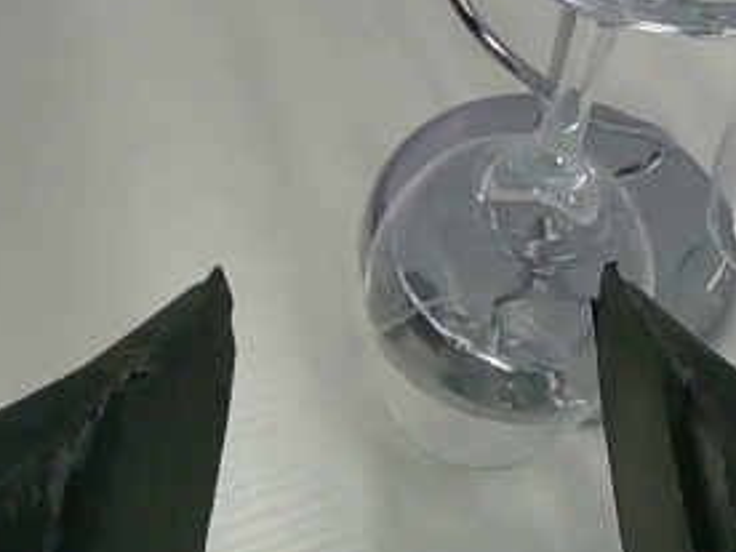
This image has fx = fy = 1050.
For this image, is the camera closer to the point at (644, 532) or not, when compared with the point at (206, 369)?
Yes.
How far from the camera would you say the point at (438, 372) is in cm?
It's 37.0 centimetres away.
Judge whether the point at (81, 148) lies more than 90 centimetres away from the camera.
No.
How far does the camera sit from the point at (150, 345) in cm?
Approximately 12.1 centimetres.
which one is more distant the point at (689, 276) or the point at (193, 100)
That would be the point at (193, 100).
